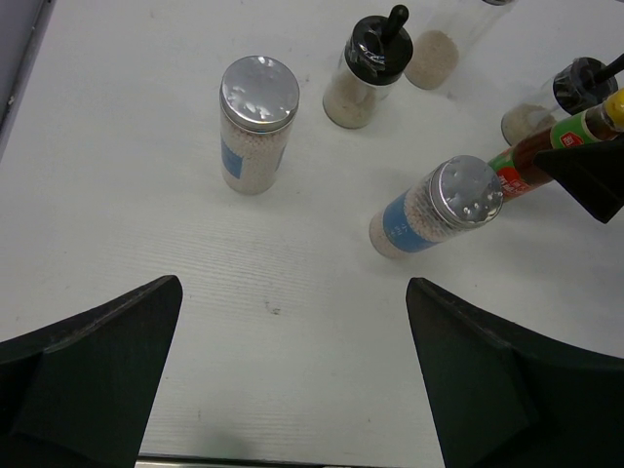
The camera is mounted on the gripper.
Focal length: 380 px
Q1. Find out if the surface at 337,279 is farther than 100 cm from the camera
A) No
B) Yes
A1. A

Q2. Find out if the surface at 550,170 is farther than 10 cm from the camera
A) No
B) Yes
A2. B

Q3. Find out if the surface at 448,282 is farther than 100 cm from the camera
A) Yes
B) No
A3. B

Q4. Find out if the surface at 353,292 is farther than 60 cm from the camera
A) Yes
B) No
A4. B

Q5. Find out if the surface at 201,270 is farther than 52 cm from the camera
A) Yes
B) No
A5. B

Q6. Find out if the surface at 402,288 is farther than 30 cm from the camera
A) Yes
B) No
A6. A

